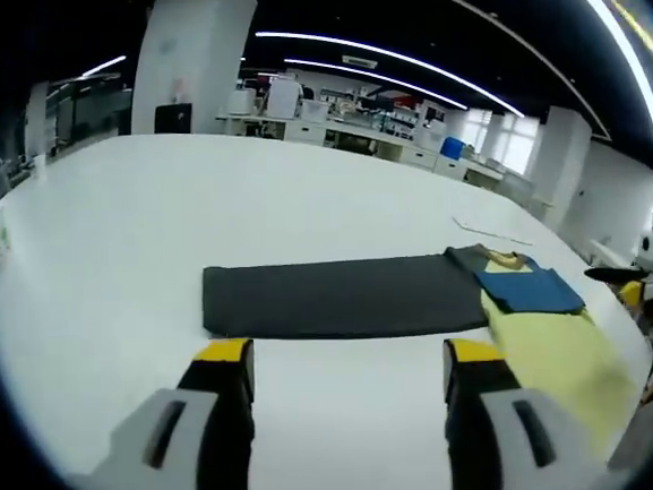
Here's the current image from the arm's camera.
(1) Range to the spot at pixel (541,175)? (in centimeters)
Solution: 290 centimeters.
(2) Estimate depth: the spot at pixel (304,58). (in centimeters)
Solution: 483 centimeters.
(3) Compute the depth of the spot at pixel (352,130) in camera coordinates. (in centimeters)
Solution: 223 centimeters.
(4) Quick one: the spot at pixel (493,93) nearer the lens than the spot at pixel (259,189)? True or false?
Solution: False.
